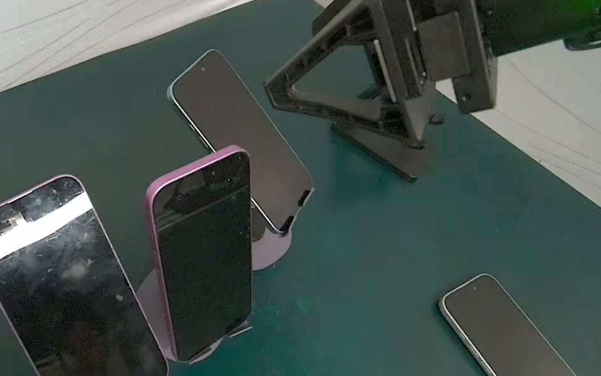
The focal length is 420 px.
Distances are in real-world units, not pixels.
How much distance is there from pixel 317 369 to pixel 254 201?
0.470 feet

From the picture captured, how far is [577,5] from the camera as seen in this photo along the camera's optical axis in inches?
7.69

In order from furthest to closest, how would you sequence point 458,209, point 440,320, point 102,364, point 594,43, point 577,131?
1. point 577,131
2. point 458,209
3. point 440,320
4. point 102,364
5. point 594,43

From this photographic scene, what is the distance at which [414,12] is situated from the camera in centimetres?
19.1

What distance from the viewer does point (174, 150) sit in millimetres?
455

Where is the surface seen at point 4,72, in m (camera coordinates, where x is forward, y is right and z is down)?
(0.432, -0.342, -0.126)

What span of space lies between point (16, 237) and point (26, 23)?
32.0 cm

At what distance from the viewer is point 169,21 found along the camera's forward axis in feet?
1.913

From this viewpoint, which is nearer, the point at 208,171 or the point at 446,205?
the point at 208,171

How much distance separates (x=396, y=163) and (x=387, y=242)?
10.4 centimetres

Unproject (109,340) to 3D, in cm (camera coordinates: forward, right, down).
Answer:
(24.8, -12.1, 9.0)

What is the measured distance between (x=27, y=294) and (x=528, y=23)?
0.906 ft

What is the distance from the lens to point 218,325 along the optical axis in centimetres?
30.5

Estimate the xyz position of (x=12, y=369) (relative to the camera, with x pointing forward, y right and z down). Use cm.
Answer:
(28.4, -22.0, 13.0)

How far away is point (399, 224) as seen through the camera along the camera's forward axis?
489mm

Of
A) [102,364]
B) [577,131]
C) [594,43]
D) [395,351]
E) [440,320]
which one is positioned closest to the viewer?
[594,43]

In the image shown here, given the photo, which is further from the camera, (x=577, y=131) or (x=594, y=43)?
(x=577, y=131)

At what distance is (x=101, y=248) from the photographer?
247 mm

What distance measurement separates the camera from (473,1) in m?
0.183

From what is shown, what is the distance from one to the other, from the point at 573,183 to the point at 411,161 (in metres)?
0.262

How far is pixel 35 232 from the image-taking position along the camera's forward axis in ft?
0.724

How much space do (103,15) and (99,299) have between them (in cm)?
38.7

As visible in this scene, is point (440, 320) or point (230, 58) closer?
point (440, 320)
